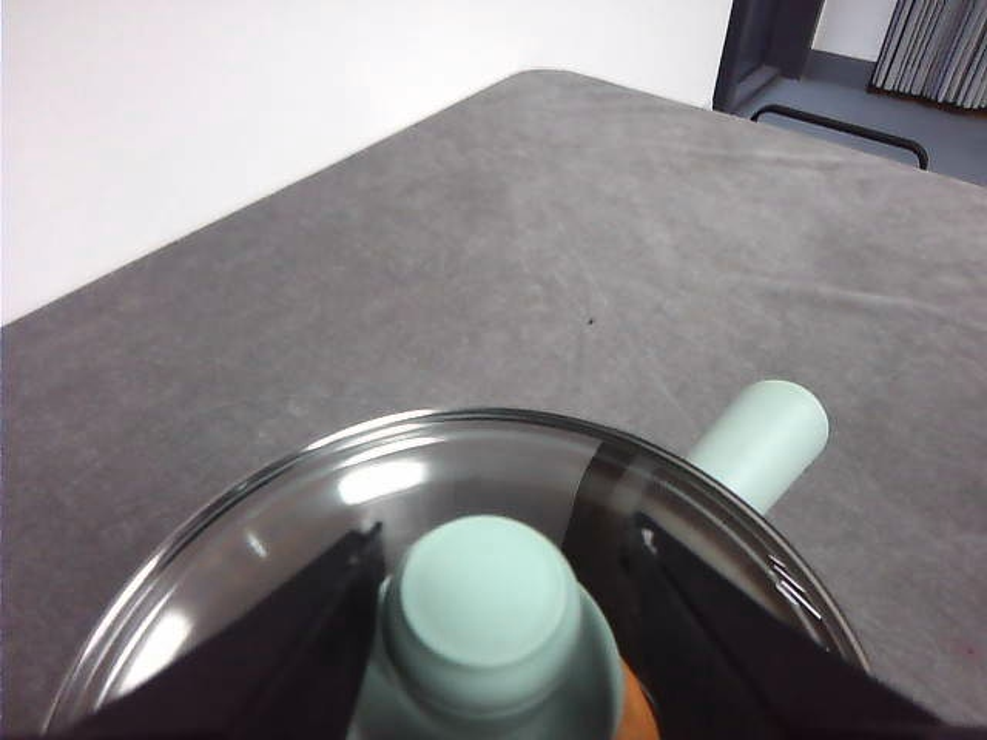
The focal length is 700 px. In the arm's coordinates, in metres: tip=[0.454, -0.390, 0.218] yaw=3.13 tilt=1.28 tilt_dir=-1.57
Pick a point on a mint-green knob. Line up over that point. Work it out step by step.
Mint-green knob: at (481, 592)
Spot straight below the gripper: (510, 538)
Error right in the image ~ -0.005 m
Error up in the image ~ -0.014 m
Image right, in the arm's axes = (cos(yaw), sin(yaw)) = (cos(3.13), sin(3.13)) = (-1.000, 0.012)
Image up, in the arm's axes = (-sin(yaw), cos(yaw)) = (-0.012, -1.000)
Move = error right * image right + error up * image up = -0.005 * (-1.000, 0.012) + (-0.014) * (-0.012, -1.000) = (0.005, 0.014) m
Target = tip + move = (0.454, -0.390) + (0.005, 0.014) = (0.459, -0.376) m
Length of the move = sqrt(0.005**2 + 0.014**2) = 0.015 m
Lined up before moving (within 0.02 m)? 0.015 < 0.02, so yes
